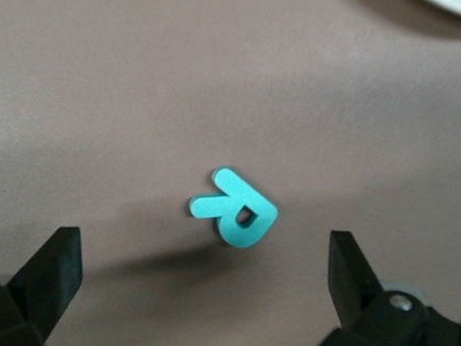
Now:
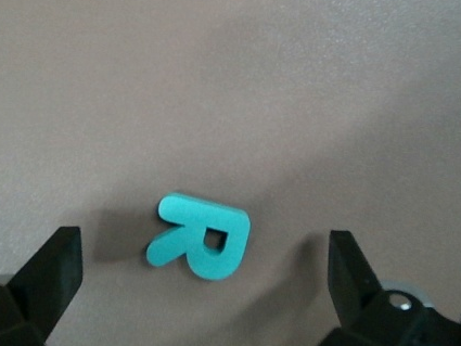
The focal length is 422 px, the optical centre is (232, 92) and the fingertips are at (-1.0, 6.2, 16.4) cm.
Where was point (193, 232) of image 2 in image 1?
[233, 204]
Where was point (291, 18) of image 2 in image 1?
[367, 78]
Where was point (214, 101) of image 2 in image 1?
[286, 116]
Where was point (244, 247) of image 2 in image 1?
[266, 231]
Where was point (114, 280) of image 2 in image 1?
[159, 216]
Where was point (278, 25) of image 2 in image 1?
[356, 78]
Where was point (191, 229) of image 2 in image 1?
[232, 200]
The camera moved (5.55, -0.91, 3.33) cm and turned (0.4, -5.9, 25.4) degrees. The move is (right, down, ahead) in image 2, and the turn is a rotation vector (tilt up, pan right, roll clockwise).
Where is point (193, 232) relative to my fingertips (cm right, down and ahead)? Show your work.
Match in image 1: (233, 204)
Lens distortion: small
Corrected for the turn = (233, 204) rotated by (-0.4, 5.9, -25.4) degrees = (325, 187)
Parallax in x = 325 - 193 = 132 px
Pixels from centre = 325 - 232 = 93 px
Depth = (focal length * move right - pixels from centre * move ahead) / parallax = (422 * 5.55 - 93 * 3.33) / 132 = (2342.1 - 309.69) / 132 = 2032.41 / 132 = 15.4 cm
Right of the camera = (x - centre x) * depth / focal length = (193 - 232) * 15.4 / 422 = -1.4 cm
Down from the camera = (y - centre y) * depth / focal length = (232 - 92) * 15.4 / 422 = 5.1 cm
Offset = (right, down, depth) - fingertips = (-1.4, 5.1, 15.4) - (-1.0, 6.2, 16.4) = (-0.4, -1.1, -1.0) cm
Between the fingers? maybe
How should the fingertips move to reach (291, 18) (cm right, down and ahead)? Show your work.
Match in image 1: (367, 78)
Lens distortion: small
Corrected for the turn = (367, 78) rotated by (-0.4, 5.9, -25.4) degrees = (396, 12)
Parallax in x = 396 - 291 = 105 px
Pixels from centre = 396 - 232 = 164 px
Depth = (focal length * move right - pixels from centre * move ahead) / parallax = (422 * 5.55 - 164 * 3.33) / 105 = (2342.1 - 546.12) / 105 = 1795.98 / 105 = 17.1 cm
Right of the camera = (x - centre x) * depth / focal length = (291 - 232) * 17.1 / 422 = 2.4 cm
Down from the camera = (y - centre y) * depth / focal length = (18 - 92) * 17.1 / 422 = -3.0 cm
Offset = (right, down, depth) - fingertips = (2.4, -3.0, 17.1) - (-1.0, 6.2, 16.4) = (3.4, -9.2, 0.7) cm
Between the fingers? no
